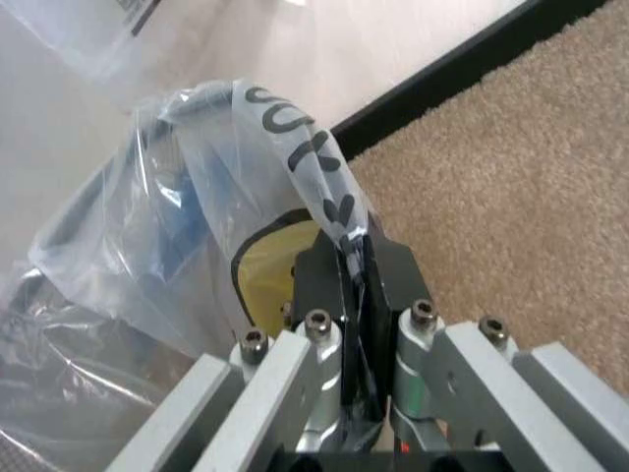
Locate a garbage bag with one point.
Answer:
[188, 226]

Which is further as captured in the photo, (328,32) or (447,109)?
(447,109)

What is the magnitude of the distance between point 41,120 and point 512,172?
1.766 feet

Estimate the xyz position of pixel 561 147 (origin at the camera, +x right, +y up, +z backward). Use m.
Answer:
(0.267, 0.071, -0.332)

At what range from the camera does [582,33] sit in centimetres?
34.9

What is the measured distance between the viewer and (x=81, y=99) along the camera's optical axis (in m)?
0.36

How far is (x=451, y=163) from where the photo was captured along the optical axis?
0.39 m

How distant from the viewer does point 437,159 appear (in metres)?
0.40

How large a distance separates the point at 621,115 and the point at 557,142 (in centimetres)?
5.3

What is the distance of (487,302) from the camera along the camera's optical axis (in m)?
0.32

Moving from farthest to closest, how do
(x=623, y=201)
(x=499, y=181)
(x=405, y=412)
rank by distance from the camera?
(x=499, y=181) → (x=623, y=201) → (x=405, y=412)

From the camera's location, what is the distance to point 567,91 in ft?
1.12

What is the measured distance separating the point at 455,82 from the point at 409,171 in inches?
3.89

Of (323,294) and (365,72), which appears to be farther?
(365,72)

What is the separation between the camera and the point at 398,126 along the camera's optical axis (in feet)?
1.43

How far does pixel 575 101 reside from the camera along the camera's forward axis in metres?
0.34

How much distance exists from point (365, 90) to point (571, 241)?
249 mm

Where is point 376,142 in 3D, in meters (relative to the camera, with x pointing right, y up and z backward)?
(0.095, 0.102, -0.449)
